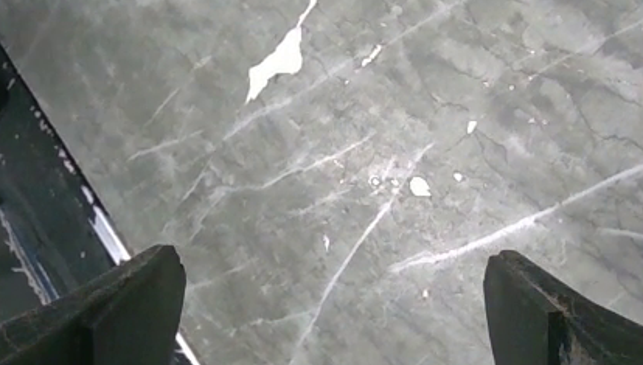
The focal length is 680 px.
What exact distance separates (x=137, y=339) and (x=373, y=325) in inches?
5.68

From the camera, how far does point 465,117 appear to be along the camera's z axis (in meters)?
0.228

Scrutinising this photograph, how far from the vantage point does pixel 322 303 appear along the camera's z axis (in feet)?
0.871

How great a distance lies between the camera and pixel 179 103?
0.312m

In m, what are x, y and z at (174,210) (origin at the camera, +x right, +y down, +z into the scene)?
(-0.067, 0.013, 0.316)

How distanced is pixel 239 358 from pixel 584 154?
0.169 metres

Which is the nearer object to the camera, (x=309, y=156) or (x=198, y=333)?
(x=309, y=156)

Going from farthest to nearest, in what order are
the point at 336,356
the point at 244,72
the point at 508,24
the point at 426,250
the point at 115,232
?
1. the point at 115,232
2. the point at 244,72
3. the point at 336,356
4. the point at 426,250
5. the point at 508,24

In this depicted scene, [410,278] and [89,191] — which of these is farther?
[89,191]

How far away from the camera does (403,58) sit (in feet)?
0.794

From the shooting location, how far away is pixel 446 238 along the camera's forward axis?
0.233m

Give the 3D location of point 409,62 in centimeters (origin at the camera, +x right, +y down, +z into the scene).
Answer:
(3.2, -4.3, 24.1)

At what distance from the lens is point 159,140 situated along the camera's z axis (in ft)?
1.051

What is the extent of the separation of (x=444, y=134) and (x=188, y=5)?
141mm

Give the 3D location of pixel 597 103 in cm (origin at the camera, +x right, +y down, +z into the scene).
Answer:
(8.5, -2.4, 20.2)

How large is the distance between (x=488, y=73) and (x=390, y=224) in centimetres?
6.4

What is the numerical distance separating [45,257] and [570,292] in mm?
327

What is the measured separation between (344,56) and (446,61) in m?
0.044

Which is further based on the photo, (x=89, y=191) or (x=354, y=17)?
(x=89, y=191)

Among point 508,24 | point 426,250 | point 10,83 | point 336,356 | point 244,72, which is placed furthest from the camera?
point 10,83

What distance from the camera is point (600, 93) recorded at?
201mm

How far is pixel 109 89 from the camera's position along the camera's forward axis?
0.342 meters

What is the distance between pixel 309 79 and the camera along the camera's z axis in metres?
0.267
